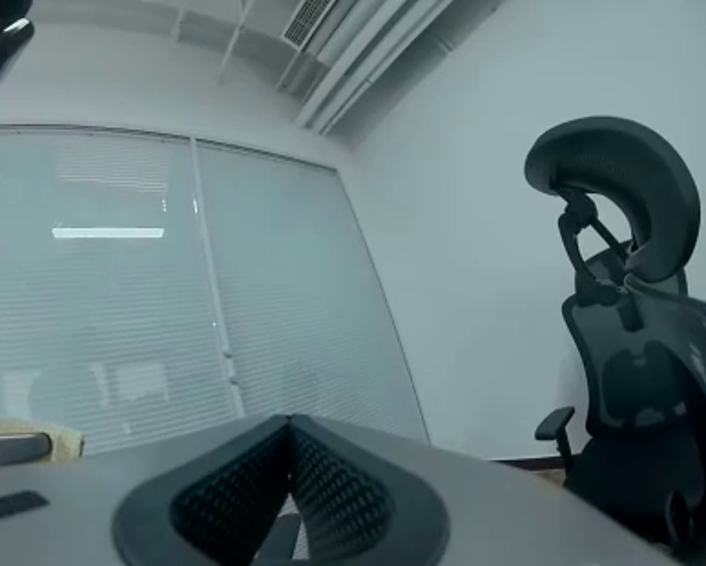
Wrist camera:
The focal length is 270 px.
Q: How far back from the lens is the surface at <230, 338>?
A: about 104.2 cm
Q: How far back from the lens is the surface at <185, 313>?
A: about 95.3 cm
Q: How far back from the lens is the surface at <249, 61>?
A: about 196.7 cm
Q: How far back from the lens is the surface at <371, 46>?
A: about 158.5 cm
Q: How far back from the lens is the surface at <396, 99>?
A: about 198.3 cm
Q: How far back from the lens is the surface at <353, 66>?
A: about 170.6 cm
